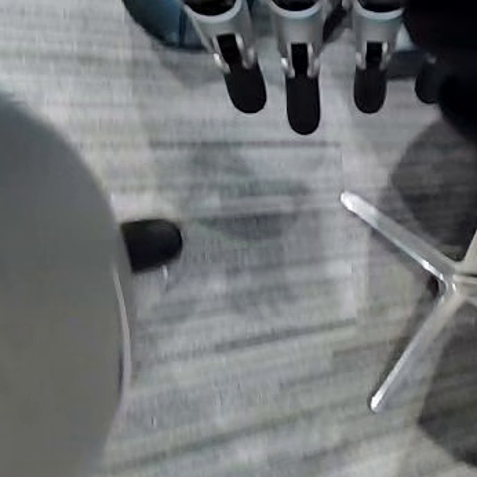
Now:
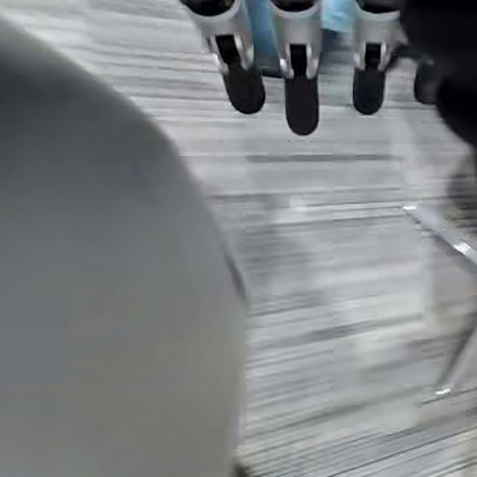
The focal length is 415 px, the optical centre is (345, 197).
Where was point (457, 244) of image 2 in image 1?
[397, 240]
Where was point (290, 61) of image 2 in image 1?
on the gripper
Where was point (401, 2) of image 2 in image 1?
on the gripper
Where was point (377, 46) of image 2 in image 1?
on the gripper
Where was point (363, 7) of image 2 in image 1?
on the gripper
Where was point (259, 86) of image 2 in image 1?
on the gripper
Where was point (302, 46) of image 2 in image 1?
on the gripper
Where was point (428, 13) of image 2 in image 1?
on the gripper
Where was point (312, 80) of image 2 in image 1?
on the gripper
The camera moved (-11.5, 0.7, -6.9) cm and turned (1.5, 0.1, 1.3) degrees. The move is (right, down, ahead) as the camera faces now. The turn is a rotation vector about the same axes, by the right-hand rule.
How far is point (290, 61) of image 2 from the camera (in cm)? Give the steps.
Same point in image 1: it moves with the camera, so can't triangulate
Depth ≈ 14.0 cm
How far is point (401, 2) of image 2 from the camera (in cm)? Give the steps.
Same point in image 1: it moves with the camera, so can't triangulate
Depth ≈ 6.2 cm
